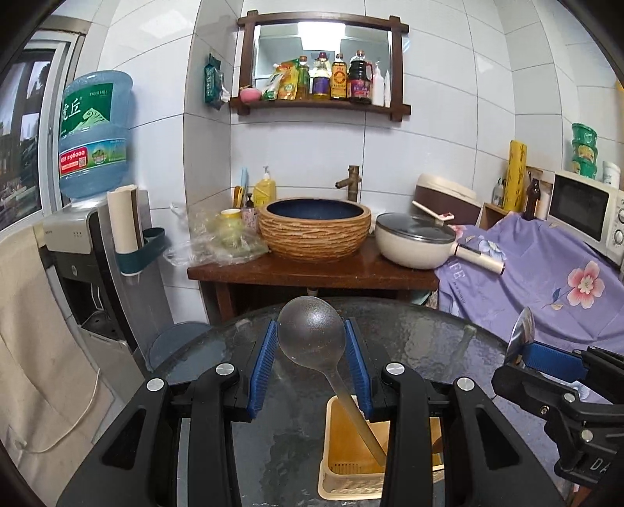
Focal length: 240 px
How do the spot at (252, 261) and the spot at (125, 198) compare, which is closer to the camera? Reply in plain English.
The spot at (125, 198), I think.
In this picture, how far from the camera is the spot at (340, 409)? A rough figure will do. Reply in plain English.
7 inches from the camera.
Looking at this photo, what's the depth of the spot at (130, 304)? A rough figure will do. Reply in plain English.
About 23 inches from the camera.
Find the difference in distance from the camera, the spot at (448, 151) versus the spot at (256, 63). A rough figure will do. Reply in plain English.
Estimated 5 inches.
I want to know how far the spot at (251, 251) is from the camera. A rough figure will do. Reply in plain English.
The spot at (251, 251) sits about 29 inches away.
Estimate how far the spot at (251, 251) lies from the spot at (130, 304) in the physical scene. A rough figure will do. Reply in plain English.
Straight line: 17 inches.
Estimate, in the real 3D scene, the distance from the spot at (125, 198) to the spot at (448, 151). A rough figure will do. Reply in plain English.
Close to 50 inches.
